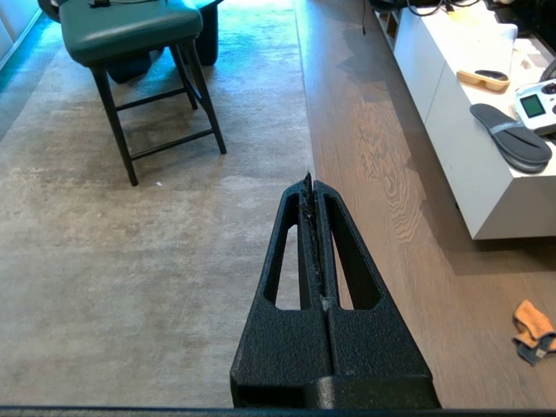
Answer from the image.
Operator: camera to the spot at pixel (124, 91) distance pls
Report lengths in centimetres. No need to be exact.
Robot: 198
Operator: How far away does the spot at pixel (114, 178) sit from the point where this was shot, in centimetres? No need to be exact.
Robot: 160
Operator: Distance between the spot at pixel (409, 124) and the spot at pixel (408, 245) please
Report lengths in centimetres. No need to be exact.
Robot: 70
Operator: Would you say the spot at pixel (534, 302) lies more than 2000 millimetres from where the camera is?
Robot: no
